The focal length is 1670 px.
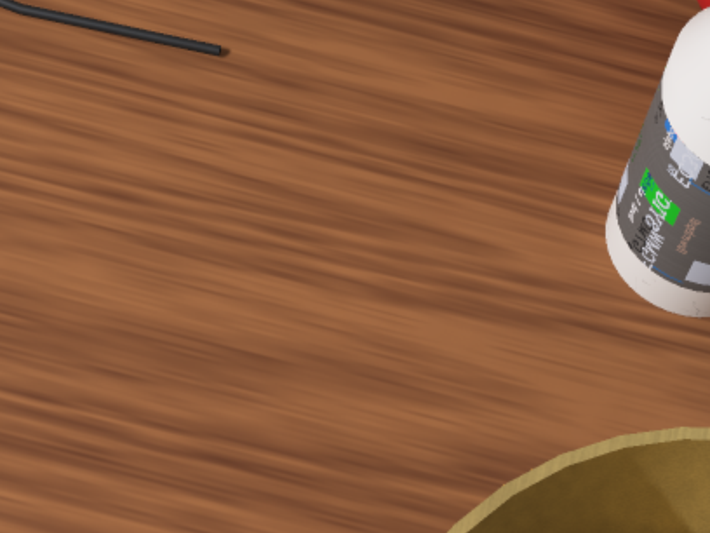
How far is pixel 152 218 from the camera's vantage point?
50.4 cm

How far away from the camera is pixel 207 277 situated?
0.495m

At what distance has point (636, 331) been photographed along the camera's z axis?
1.632ft

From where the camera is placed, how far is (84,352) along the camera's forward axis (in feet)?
1.573

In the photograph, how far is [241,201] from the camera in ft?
1.671

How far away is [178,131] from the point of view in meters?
0.520

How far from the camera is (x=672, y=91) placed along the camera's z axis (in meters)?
0.441
